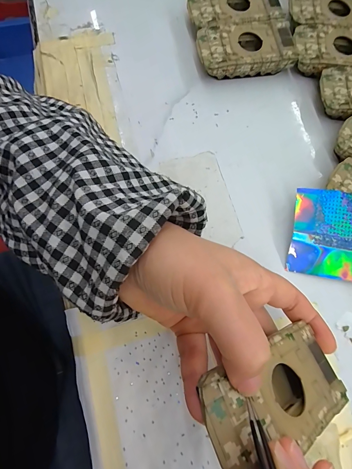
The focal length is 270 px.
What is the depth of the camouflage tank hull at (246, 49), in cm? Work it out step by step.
Endpoints: (197, 53), (294, 44)
Actual span ≈ 9.8 cm
Apparent span = √((294 - 197)² + (53 - 44)²) = 97 px
Distance from the camera = focal length · actual span / apparent span = 270 · 9.8 / 97 = 27.3 cm
